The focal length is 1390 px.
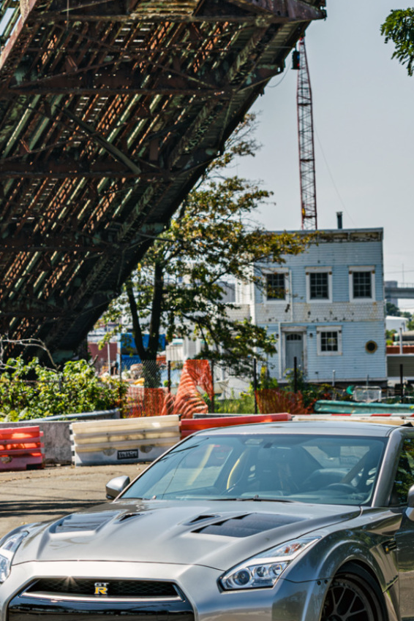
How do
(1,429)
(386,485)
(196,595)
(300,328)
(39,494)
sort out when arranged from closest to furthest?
(196,595) < (386,485) < (39,494) < (1,429) < (300,328)

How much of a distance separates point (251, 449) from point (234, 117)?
93.4 ft

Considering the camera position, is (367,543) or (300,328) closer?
(367,543)

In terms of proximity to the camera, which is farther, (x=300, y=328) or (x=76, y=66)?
(x=300, y=328)

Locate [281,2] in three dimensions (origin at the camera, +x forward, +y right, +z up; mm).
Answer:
(30731, 1653, 6784)

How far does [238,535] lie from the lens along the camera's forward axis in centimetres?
658

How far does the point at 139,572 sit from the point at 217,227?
42.0 metres

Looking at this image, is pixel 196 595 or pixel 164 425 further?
pixel 164 425

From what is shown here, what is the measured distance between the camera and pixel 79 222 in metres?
39.2

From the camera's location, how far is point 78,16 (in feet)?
96.4

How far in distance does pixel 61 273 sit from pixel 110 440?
13.9m

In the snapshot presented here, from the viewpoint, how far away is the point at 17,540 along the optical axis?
702 cm

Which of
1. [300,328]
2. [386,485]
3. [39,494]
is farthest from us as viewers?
[300,328]

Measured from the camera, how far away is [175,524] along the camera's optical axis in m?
6.78

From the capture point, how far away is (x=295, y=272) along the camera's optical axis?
227 feet

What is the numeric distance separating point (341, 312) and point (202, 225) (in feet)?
73.7

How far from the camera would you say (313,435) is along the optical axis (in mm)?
7849

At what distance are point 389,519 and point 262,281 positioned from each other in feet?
184

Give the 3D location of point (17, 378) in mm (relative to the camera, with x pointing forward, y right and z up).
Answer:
(33418, -4548, -1648)

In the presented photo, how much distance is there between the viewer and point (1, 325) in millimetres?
43737

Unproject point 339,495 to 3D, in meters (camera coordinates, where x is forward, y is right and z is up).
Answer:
(7.37, 0.71, -0.99)

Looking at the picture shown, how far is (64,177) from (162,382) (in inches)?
730

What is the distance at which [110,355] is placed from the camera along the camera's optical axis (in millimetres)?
79244
